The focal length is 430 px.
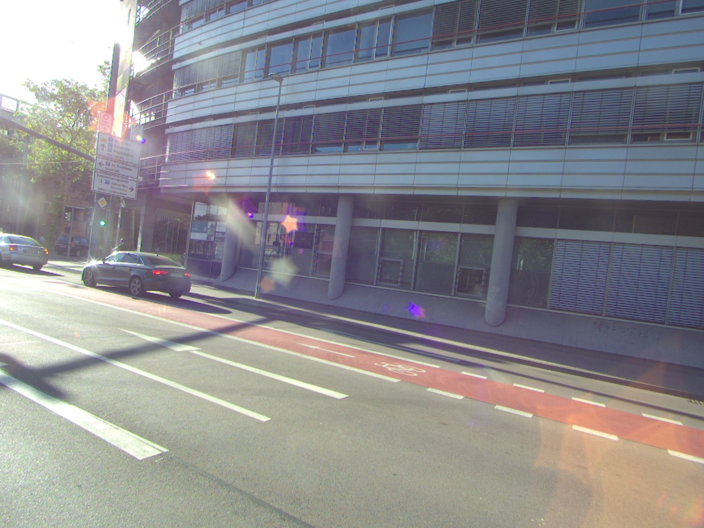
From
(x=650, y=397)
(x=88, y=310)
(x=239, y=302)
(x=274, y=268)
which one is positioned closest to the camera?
(x=650, y=397)

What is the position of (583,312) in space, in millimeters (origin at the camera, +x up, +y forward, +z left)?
(-1431, 13552, -7061)

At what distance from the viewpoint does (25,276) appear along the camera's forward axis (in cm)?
1623

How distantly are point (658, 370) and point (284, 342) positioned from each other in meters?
9.81

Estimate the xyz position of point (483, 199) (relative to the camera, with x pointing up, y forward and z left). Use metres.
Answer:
(2.04, 14.71, -4.35)

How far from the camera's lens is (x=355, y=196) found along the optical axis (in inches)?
657

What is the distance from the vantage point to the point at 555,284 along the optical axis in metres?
13.9

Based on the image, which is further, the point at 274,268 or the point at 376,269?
the point at 274,268

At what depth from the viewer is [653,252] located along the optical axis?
12843 millimetres

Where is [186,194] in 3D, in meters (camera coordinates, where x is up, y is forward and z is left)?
(3.39, 21.82, 8.43)

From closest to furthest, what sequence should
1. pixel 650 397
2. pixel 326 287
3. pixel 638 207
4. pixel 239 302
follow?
pixel 650 397, pixel 638 207, pixel 239 302, pixel 326 287

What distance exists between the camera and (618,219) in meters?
13.4

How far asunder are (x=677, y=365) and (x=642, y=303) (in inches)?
73.4

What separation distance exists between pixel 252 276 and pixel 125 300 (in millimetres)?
7237

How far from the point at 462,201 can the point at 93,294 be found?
1240 cm

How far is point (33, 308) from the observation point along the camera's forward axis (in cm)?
901

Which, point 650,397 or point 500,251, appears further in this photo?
point 500,251

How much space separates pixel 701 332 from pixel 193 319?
13.6 meters

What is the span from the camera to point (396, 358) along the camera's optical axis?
9097mm

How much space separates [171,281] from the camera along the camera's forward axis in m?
13.6

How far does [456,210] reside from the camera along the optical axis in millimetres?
15601

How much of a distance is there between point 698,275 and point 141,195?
89.6ft

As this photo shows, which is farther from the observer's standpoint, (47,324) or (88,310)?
(88,310)
